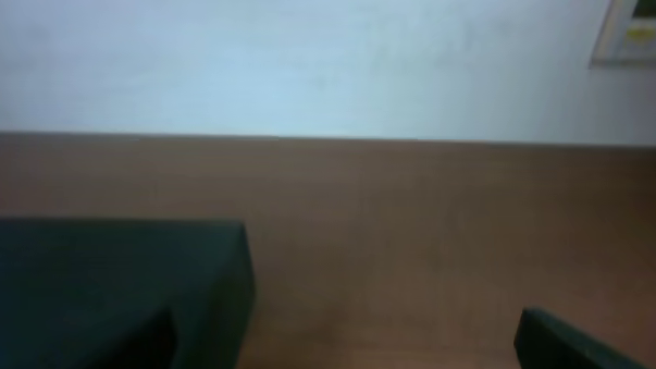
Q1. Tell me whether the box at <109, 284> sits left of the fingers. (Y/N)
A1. Y.

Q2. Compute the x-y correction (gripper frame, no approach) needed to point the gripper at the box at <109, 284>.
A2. 5.9 inches to the left, 2.8 inches down.

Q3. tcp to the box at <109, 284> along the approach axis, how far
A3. 4.1 inches.

